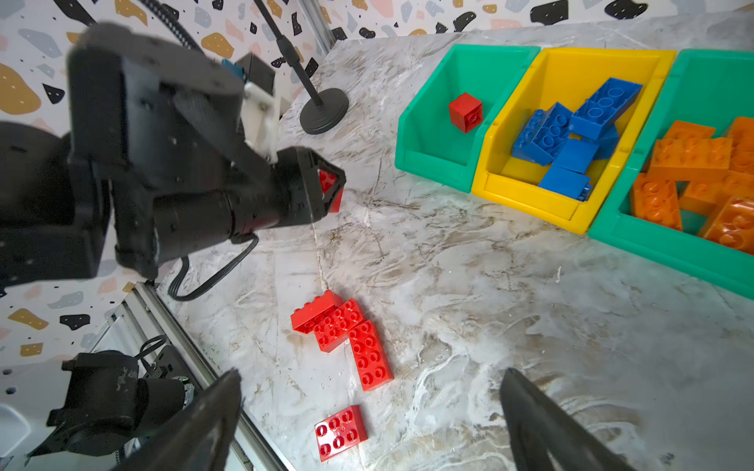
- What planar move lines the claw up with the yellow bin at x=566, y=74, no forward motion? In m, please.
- 0.231 metres right, then 0.107 metres up
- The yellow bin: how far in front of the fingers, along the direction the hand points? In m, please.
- 0.301 metres
